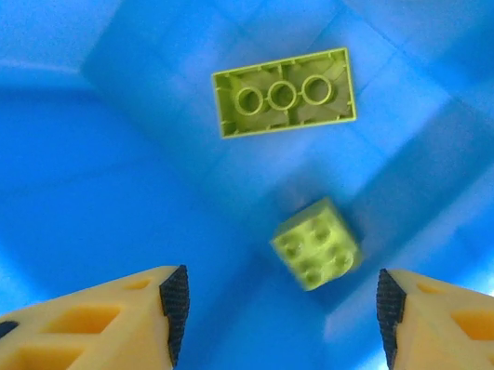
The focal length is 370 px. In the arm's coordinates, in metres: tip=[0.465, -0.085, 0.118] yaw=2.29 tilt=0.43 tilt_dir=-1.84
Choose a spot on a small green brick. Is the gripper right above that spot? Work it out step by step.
Small green brick: at (313, 243)
Spot straight below the gripper: (325, 207)
Offset right in the picture ≈ -0.005 m
Offset up in the picture ≈ -0.016 m
Picture right, in the arm's axes = (cos(yaw), sin(yaw)) = (cos(2.29), sin(2.29)) = (-0.659, 0.752)
Picture up, in the arm's axes = (-sin(yaw), cos(yaw)) = (-0.752, -0.659)
Move = offset right × picture right + offset up × picture up = -0.005 × (-0.659, 0.752) + (-0.016) × (-0.752, -0.659) = (0.015, 0.007) m
Goal = tip + move = (0.465, -0.085) + (0.015, 0.007) = (0.480, -0.078) m
Length of the move = √(0.015² + 0.007²) = 0.017 m
Lined up (within 0.02 m)? 0.017 < 0.02, so yes
